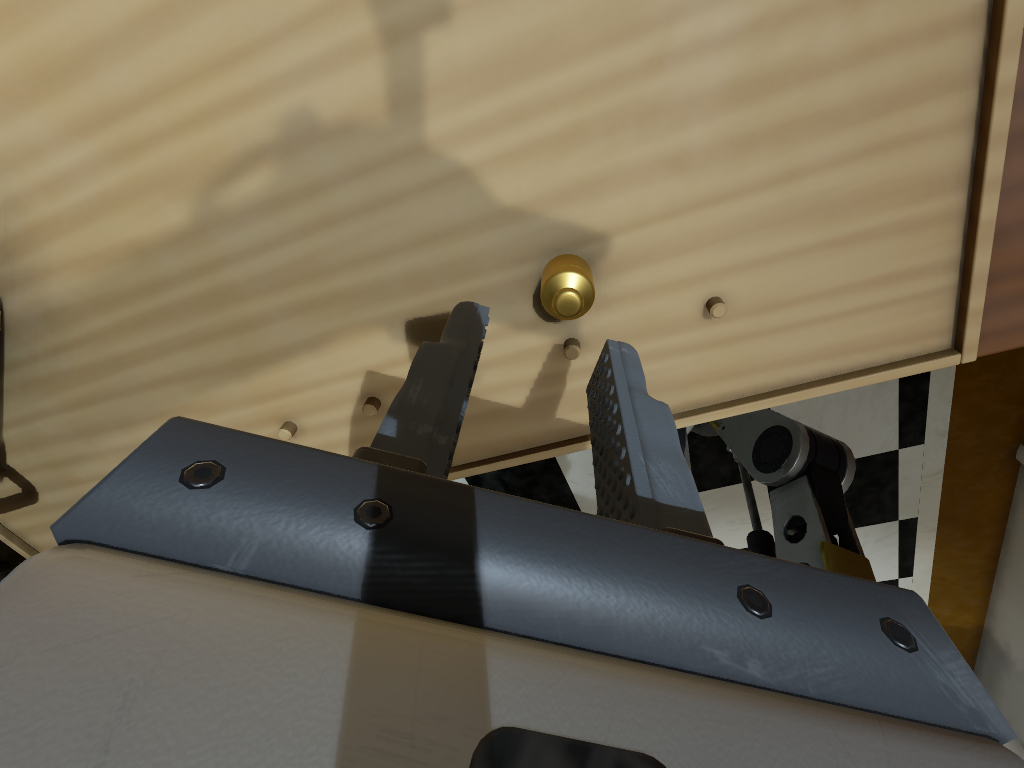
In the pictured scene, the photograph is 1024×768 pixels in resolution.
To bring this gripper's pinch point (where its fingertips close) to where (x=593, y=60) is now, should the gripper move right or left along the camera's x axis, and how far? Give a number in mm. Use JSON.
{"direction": "right", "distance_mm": 19}

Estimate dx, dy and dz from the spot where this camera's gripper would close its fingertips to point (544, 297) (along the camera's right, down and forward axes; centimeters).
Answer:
(0.4, -2.4, 4.1)

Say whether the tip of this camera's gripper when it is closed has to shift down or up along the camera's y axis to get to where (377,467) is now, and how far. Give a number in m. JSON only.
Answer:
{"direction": "down", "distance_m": 0.022}

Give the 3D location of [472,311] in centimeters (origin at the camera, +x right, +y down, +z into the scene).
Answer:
(-1.1, -2.1, 13.8)

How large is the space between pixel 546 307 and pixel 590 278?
0.068 feet

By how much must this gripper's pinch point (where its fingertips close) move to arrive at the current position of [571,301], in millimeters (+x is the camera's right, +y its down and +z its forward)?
(14, -21, 32)

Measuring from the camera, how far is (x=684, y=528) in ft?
0.288

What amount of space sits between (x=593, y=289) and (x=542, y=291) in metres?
0.020

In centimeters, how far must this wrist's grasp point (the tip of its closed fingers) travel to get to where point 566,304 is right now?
4.0

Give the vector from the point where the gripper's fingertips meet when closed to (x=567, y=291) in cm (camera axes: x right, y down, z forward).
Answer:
(1.2, -2.4, 3.0)

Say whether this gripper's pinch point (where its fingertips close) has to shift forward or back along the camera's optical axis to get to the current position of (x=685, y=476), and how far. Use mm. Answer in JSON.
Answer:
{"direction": "back", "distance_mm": 52}

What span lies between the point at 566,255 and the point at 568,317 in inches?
1.21

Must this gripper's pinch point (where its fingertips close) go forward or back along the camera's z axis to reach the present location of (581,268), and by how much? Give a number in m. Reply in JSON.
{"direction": "forward", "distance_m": 0.039}

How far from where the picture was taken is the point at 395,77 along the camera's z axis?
173mm

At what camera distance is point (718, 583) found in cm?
6.3

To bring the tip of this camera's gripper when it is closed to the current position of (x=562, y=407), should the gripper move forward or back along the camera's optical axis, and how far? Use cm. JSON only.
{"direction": "forward", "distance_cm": 9.5}

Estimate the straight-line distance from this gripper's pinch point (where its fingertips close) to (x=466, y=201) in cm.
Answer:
8.1

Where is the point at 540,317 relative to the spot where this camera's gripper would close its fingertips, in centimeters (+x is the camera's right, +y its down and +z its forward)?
(0.4, -2.0, 6.8)

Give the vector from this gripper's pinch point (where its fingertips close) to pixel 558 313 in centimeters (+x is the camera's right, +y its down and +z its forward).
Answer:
(0.9, -1.7, 3.5)

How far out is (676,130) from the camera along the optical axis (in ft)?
0.574
